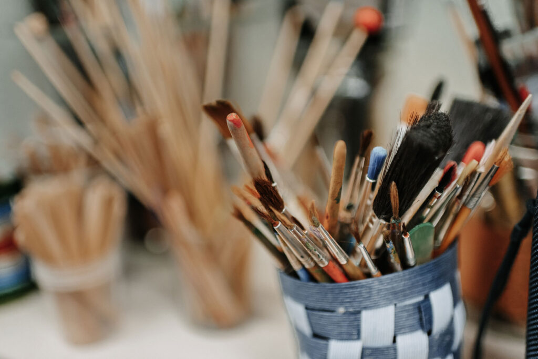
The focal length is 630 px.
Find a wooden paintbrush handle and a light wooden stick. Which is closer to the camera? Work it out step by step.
Wooden paintbrush handle: at (335, 187), depth ≈ 38.4 cm
Light wooden stick: at (280, 66), depth ≈ 62.2 cm
Comparison: 38.4 < 62.2
Closer to the camera: wooden paintbrush handle
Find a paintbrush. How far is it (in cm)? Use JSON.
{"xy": [410, 169], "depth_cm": 35.9}
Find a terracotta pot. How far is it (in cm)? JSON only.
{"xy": [487, 265], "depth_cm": 50.1}
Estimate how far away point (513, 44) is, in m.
0.468
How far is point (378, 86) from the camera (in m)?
0.644
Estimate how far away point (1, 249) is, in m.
0.607
